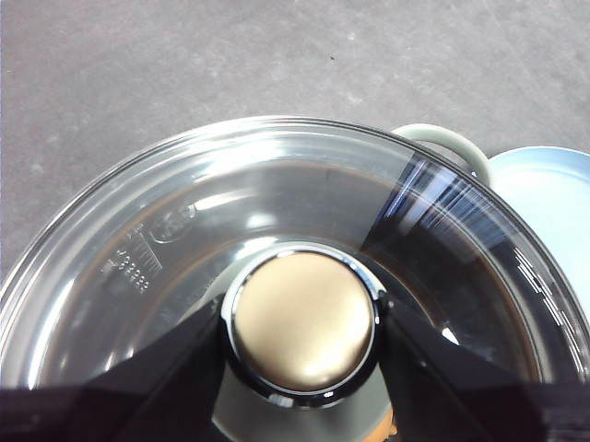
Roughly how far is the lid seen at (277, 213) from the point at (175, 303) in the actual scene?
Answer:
Approximately 0.074 m.
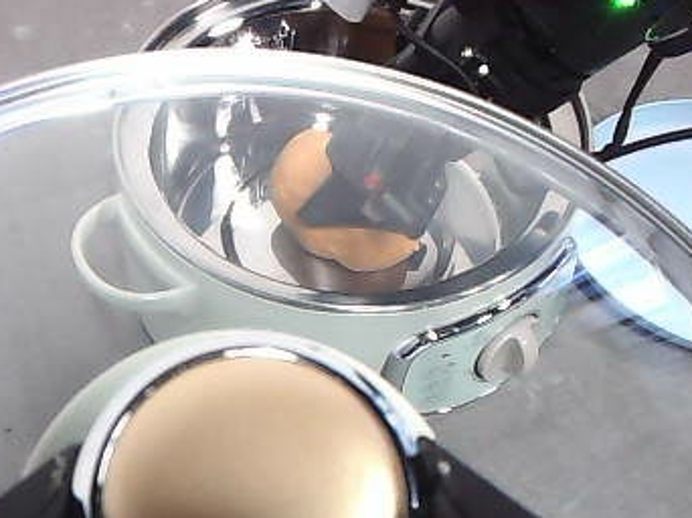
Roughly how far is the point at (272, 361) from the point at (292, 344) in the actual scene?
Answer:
Approximately 0.004 m.
